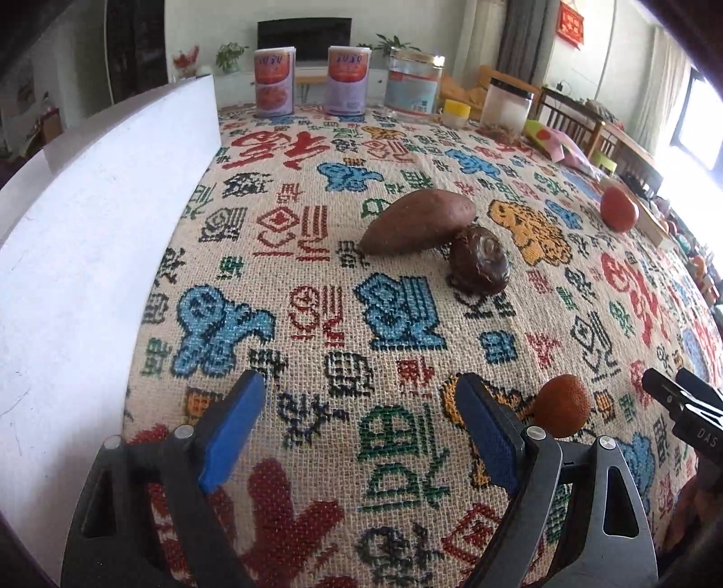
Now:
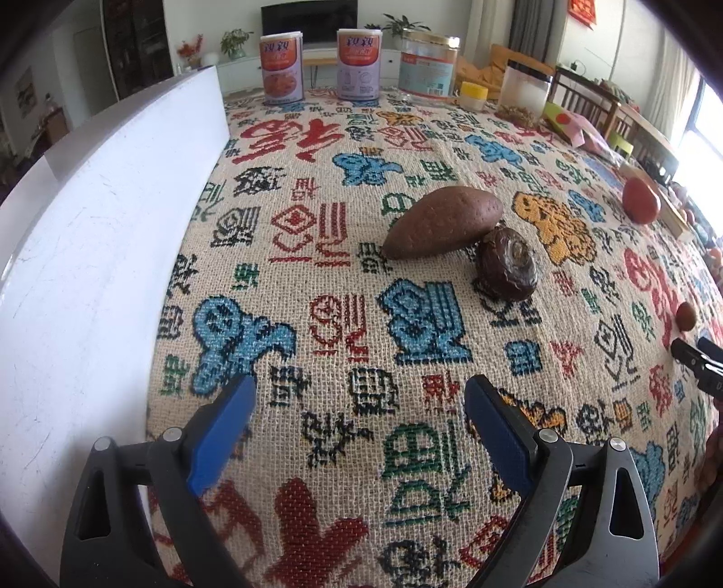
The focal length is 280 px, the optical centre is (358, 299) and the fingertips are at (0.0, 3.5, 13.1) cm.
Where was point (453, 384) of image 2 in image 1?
[428, 369]
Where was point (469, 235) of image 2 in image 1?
[442, 232]
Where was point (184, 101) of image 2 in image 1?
[178, 105]
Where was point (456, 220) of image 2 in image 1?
[429, 218]
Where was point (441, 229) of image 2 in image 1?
[414, 226]
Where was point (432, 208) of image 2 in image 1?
[406, 207]
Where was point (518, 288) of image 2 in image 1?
[491, 281]
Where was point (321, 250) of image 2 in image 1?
[302, 247]
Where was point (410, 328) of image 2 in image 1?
[386, 317]
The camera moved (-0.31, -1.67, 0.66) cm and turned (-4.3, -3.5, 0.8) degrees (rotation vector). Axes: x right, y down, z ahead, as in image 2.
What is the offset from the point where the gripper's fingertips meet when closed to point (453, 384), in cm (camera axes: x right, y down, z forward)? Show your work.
In image 1: (428, 369)
Lens distortion: too large to triangulate
Depth by eye ≈ 12.4 cm
Right of the camera ≈ 4.6 cm
Down from the camera ≈ 4.1 cm
From the fingertips = (right, down, depth) - fingertips = (4.6, 4.1, 12.4) - (0.0, 3.5, 13.1) = (4.6, 0.6, -0.7) cm
Between the fingers? maybe
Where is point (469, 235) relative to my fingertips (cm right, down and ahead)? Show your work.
In image 1: (442, 232)
Lens distortion: small
Corrected for the turn = (442, 232) rotated by (4.3, 3.5, -0.8) degrees = (462, 206)
Shift in y = 206 - 235 = -29 px
Pixels from centre = 206 - 299 = -93 px
Depth = (focal length · move down - pixels from centre · move ahead) / shift = (280 · (-1.67) - (-93) · 0.66) / (-29) = (-467.6 - (-61.38)) / (-29) = -406.22 / (-29) = 14.0 cm
Right of the camera ≈ 6.0 cm
Down from the camera ≈ -3.5 cm
From the fingertips = (right, down, depth) - fingertips = (6.0, -3.5, 14.0) - (0.0, 3.5, 13.1) = (6.0, -7.0, 0.9) cm
Between the fingers? no
